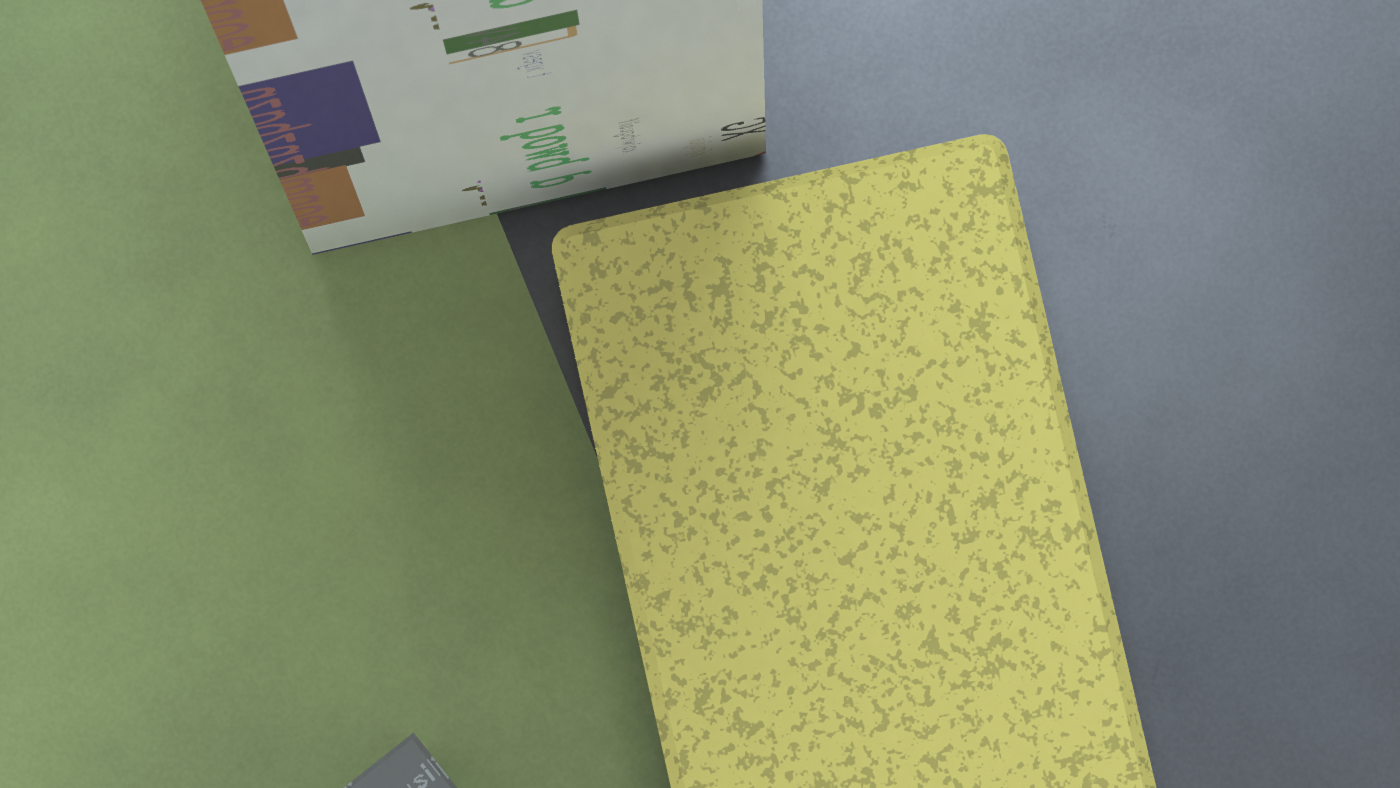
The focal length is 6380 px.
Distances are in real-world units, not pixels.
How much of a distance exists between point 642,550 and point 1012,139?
0.091 metres

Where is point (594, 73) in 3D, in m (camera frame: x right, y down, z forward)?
(-0.015, -0.045, 0.887)

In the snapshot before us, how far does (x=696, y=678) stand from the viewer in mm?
938

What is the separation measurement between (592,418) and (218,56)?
0.087 m

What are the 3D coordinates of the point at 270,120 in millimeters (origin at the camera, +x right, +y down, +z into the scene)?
(-59, -37, 870)

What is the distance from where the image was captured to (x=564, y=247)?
94.8 cm

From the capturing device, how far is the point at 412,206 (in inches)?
37.52

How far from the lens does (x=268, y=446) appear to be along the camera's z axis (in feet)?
3.181

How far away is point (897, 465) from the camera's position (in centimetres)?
94.2

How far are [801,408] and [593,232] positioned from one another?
0.134ft

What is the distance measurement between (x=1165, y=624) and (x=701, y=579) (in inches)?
2.94

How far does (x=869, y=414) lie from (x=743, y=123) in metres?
0.047

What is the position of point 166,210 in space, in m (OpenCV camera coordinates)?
(-0.082, -0.028, 0.975)

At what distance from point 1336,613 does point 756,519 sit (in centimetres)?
9.2

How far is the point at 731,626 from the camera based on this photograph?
93.9 cm

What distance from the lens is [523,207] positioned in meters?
0.974

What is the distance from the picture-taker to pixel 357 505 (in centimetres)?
96.8

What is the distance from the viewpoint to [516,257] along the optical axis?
97.4 cm
